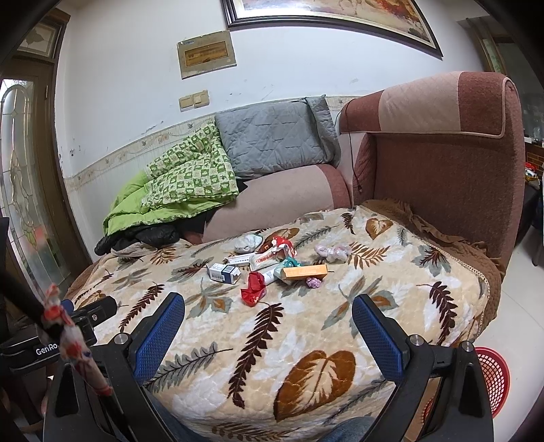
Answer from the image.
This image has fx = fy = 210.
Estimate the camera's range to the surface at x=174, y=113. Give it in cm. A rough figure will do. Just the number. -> 94
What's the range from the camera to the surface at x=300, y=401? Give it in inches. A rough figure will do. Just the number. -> 10
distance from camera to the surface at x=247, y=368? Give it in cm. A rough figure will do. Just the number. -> 30
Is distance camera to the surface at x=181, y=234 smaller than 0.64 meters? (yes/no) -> No.
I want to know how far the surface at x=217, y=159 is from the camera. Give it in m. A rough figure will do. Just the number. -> 0.87
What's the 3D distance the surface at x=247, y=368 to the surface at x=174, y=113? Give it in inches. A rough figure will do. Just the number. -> 48
